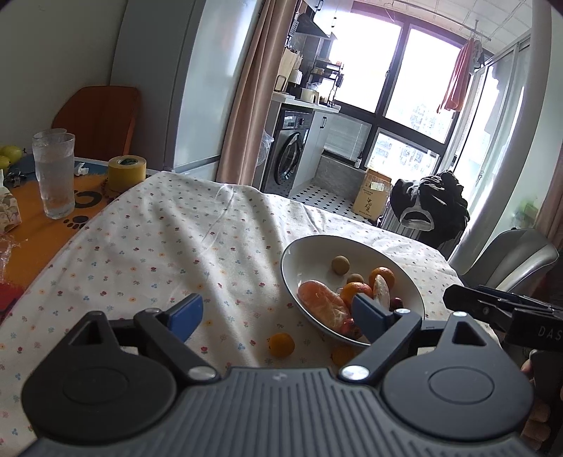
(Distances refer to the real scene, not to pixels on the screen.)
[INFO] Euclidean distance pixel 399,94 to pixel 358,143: 75.0 centimetres
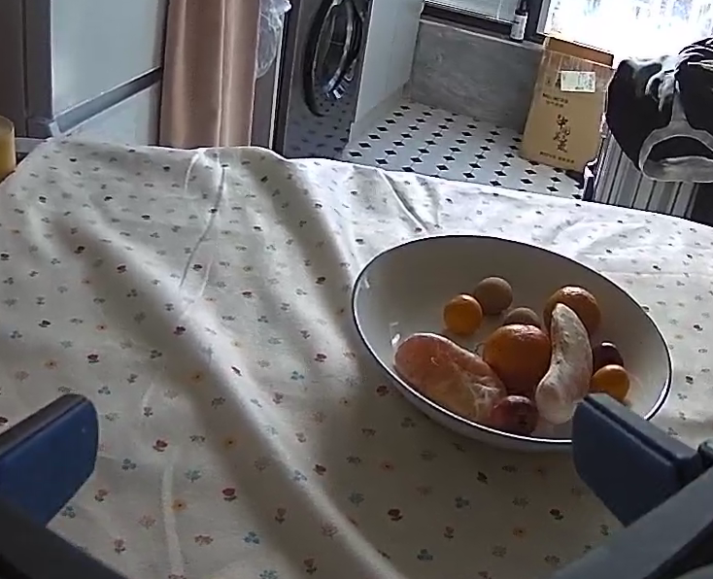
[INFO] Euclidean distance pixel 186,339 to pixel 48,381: 8.7 centimetres
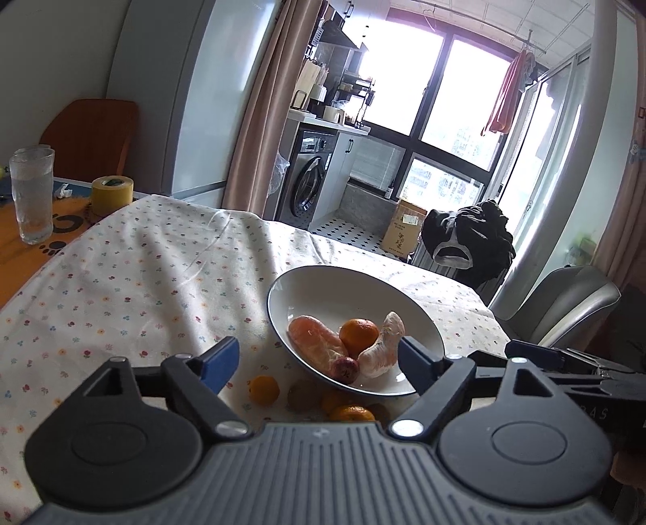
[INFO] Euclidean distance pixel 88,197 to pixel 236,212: 30.6 centimetres
